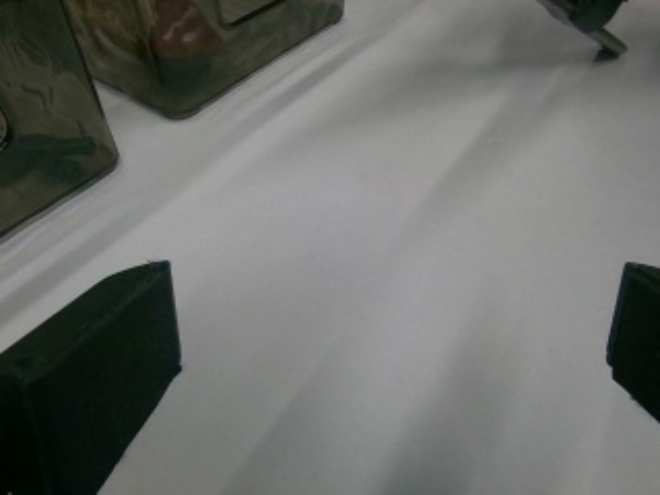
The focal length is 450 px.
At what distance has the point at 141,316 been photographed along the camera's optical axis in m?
0.07

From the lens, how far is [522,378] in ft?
0.47

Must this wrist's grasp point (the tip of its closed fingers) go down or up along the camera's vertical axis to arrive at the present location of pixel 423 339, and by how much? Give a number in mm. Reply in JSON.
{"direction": "down", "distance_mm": 24}

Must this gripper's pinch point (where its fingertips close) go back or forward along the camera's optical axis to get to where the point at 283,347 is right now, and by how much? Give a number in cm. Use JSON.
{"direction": "forward", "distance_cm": 3.4}

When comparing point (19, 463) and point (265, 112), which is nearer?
point (19, 463)

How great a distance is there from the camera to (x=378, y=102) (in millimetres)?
238

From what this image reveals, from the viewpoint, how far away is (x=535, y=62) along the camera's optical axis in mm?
275

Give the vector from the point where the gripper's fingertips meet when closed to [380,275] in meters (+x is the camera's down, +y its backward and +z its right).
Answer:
(0.003, -0.054, 0.004)

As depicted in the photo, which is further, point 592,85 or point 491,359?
point 592,85

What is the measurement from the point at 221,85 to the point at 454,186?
126 mm

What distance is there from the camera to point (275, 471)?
0.12m

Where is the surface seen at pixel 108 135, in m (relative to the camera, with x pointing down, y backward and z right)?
(-0.046, -0.186, -0.090)

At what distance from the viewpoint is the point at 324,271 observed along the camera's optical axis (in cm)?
16.7

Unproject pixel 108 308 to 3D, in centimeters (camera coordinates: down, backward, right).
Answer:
(0.9, -6.6, -3.2)

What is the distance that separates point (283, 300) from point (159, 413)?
5.2 cm

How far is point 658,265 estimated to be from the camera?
0.580 feet

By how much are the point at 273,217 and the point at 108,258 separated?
0.06 m

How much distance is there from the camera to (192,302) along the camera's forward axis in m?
0.16

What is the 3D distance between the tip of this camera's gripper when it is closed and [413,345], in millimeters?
46

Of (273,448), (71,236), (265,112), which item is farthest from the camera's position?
(265,112)

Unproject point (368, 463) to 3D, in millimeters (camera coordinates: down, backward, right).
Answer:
(61, -126, 11)

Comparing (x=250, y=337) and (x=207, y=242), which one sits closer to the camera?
(x=250, y=337)

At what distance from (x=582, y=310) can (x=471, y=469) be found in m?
0.08

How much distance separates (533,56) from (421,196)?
0.524 ft

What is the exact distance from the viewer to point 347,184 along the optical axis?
0.20 m

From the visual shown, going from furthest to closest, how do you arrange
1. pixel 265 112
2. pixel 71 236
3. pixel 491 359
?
pixel 265 112, pixel 71 236, pixel 491 359

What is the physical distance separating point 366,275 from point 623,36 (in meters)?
0.29
